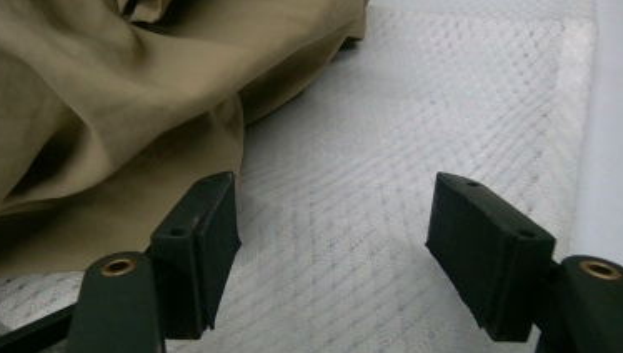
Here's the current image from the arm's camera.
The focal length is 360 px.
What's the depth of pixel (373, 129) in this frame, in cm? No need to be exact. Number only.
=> 17
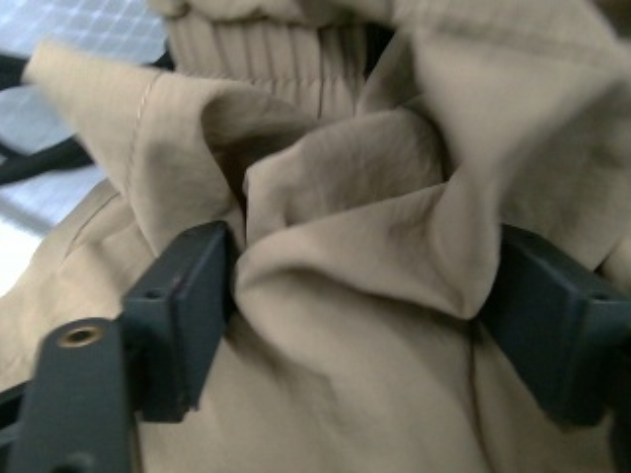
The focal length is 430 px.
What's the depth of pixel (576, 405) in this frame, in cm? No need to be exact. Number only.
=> 7
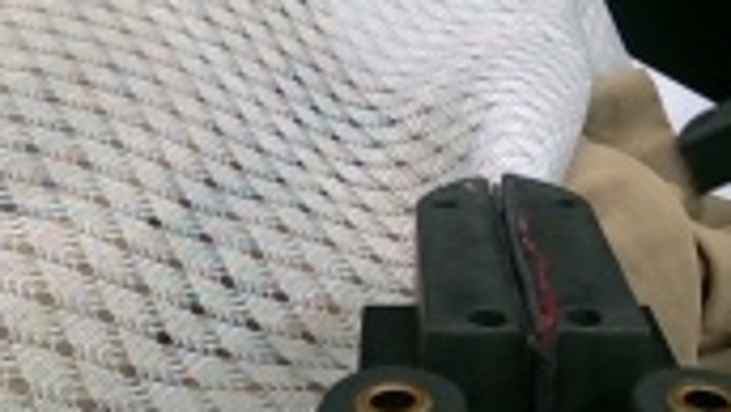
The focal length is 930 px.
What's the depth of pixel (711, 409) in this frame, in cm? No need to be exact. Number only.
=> 7
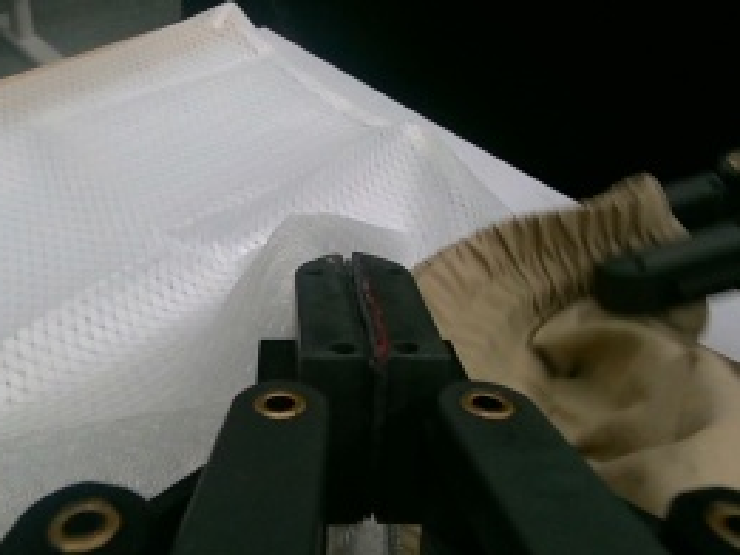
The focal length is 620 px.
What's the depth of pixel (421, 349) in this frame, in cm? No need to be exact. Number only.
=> 9
